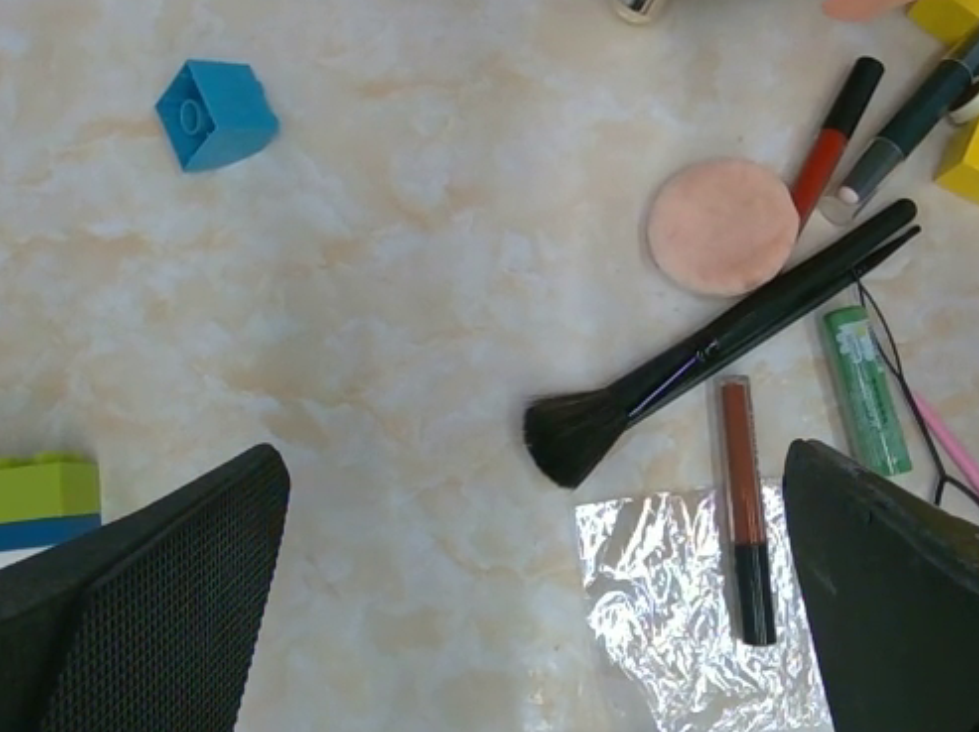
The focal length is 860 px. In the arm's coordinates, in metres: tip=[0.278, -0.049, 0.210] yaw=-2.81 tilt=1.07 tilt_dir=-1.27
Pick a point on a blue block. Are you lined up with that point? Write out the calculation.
Blue block: pixel (213, 104)
Going straight down, the gripper lands at: (511, 500)
Error right in the picture: about -0.116 m
Error up in the picture: about 0.147 m
Picture right, in the arm's axes = (cos(yaw), sin(yaw)) = (cos(-2.81), sin(-2.81)) = (-0.946, -0.326)
Picture up, in the arm's axes = (-sin(yaw), cos(yaw)) = (0.326, -0.946)
Move = error right * picture right + error up * picture up = -0.116 * (-0.946, -0.326) + 0.147 * (0.326, -0.946) = (0.158, -0.101) m
Goal = tip + move = (0.278, -0.049) + (0.158, -0.101) = (0.436, -0.150) m
Length of the move = sqrt(0.158^2 + (-0.101)^2) = 0.188 m
Lined up (within 0.02 m)? 0.188 >= 0.02, so no
